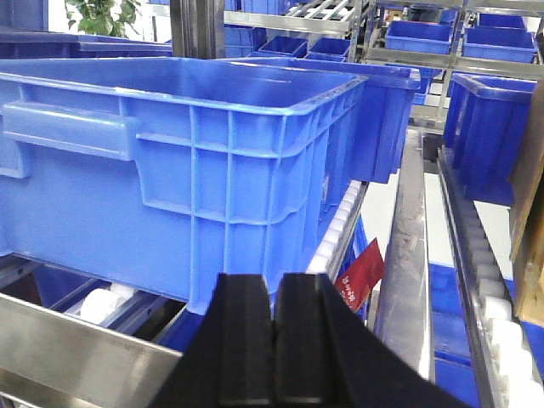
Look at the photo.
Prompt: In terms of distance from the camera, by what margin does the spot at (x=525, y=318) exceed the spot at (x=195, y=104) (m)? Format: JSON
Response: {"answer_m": 0.108}

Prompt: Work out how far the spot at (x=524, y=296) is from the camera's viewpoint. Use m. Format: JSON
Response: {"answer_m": 0.367}

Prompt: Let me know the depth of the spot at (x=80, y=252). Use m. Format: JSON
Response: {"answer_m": 0.350}

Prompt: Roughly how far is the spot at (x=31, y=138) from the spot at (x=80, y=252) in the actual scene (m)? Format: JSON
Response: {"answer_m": 0.104}

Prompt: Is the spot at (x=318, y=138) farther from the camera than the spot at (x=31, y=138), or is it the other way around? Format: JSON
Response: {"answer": "spot at (x=318, y=138)"}

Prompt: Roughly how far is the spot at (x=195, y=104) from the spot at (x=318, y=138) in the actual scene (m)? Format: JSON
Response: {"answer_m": 0.138}

